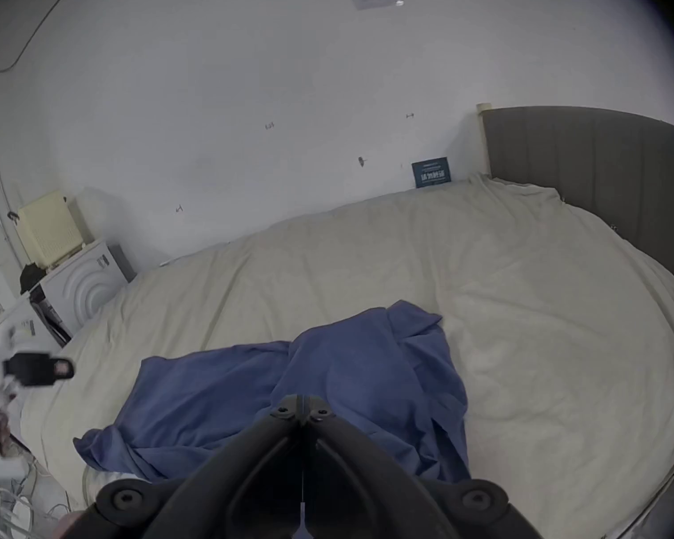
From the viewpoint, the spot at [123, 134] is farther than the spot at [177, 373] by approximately 22.2 inches.
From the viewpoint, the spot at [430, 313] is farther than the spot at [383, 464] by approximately 12.1 inches.
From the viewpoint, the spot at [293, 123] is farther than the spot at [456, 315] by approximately 24.8 inches.
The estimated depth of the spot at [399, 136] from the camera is 40.1 inches.
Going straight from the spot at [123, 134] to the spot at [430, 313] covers 65.7 inches.
